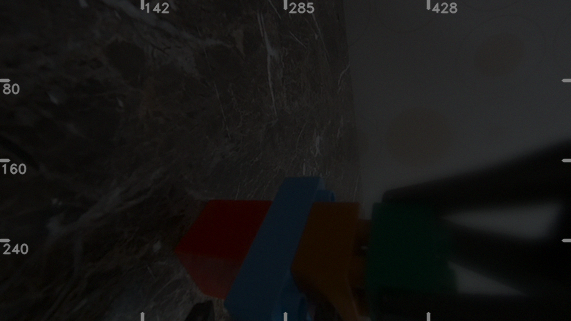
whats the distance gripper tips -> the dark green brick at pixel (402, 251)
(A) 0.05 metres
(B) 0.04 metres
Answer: (A)
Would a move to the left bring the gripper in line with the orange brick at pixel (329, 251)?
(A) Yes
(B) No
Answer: (B)
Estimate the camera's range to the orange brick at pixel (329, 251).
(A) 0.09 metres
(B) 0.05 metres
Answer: (A)
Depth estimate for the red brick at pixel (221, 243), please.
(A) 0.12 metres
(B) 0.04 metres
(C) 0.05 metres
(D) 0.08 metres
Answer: (A)
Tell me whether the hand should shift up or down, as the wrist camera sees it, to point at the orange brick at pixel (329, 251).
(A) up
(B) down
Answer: (A)
